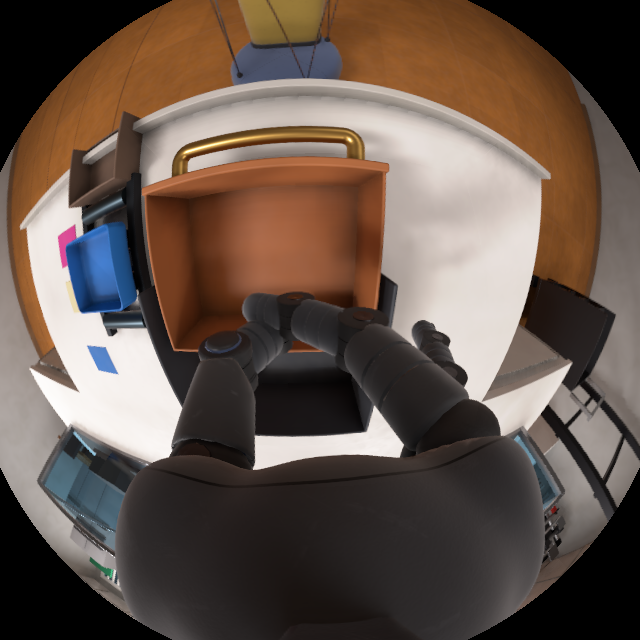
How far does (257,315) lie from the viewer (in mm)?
116

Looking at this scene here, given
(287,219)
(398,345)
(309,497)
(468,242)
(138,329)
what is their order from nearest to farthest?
(309,497) < (398,345) < (287,219) < (468,242) < (138,329)

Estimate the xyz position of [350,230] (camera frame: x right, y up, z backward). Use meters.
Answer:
(0.033, 0.098, -0.217)

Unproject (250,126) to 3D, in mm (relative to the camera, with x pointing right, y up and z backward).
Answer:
(-79, 221, -161)

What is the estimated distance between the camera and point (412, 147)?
0.592ft

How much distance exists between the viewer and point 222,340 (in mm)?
90

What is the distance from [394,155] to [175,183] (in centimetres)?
23.0

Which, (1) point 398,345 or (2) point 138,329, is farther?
(2) point 138,329

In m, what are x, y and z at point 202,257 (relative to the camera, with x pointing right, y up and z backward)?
(-0.139, 0.074, -0.217)

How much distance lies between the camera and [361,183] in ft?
0.57

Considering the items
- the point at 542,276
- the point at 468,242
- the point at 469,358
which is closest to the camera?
the point at 468,242

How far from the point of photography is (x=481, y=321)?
0.30m

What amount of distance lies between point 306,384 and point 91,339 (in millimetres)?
472

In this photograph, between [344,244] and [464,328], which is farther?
[464,328]

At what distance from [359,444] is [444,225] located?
0.46 meters

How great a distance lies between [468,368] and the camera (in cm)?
34.3

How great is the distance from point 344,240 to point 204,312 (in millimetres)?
195

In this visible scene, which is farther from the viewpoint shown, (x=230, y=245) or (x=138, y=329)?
(x=138, y=329)

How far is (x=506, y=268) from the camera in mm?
255

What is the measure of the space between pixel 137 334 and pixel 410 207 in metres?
0.45

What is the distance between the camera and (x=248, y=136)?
0.12m

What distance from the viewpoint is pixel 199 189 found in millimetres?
151

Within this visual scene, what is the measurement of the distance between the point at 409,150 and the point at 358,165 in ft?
0.46
